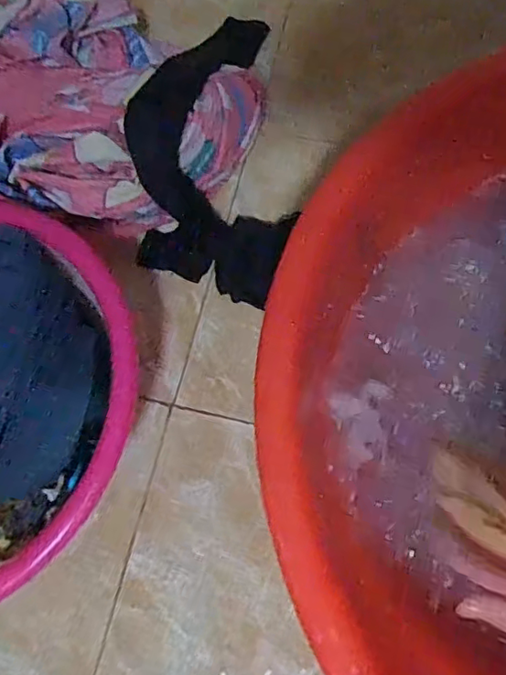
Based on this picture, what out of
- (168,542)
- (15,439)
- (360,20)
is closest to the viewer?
(15,439)

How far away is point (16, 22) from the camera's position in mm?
574

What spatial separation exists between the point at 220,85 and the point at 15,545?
1.315 feet

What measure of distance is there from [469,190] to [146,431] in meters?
0.358

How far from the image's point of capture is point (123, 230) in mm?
553

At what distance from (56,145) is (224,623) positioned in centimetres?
42.5

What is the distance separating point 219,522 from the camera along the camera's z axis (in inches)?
19.80

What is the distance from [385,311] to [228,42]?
35.8 cm

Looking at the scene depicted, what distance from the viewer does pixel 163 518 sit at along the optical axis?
1.669 ft

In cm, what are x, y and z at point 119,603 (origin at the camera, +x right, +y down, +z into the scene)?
(-10.6, 21.0, 49.9)

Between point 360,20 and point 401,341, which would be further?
point 360,20

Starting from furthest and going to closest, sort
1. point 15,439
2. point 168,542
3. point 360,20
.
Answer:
1. point 360,20
2. point 168,542
3. point 15,439

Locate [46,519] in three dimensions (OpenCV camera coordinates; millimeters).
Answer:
(-151, 131, 451)

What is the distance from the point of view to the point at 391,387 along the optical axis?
472 mm

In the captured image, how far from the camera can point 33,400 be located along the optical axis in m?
0.470

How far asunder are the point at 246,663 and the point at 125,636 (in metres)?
0.098

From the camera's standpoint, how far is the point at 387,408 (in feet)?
1.538

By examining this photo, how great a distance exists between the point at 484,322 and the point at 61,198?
38.3 centimetres

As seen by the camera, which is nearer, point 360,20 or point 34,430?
point 34,430

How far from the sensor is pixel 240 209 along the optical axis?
22.63 inches

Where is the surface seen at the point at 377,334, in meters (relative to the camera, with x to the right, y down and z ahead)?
(0.105, -0.004, 0.482)

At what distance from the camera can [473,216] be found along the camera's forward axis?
1.605 feet
